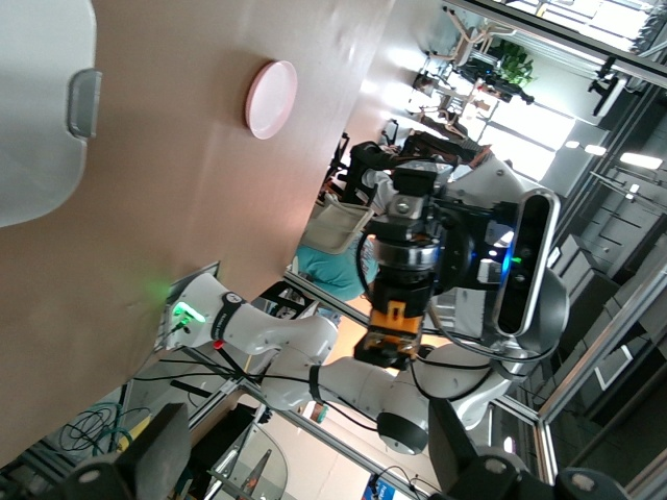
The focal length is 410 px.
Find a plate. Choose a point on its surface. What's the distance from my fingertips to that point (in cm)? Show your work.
Where the fingertips would meet: at (311, 407), depth ≈ 16.4 cm
Plate: at (272, 94), depth ≈ 94.2 cm
Forward = object depth − fingertip depth = 94.2 − 16.4 = 77.8 cm
Right of the fingertips ≈ -14.0 cm
Down from the fingertips ≈ -43.7 cm
Straight-line distance = √(forward² + right² + down²) = √(77.8² + (-14.0)² + (-43.7)²) = 90.3 cm
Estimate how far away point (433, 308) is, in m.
0.41
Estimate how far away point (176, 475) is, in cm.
13.8
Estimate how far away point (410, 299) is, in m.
0.37
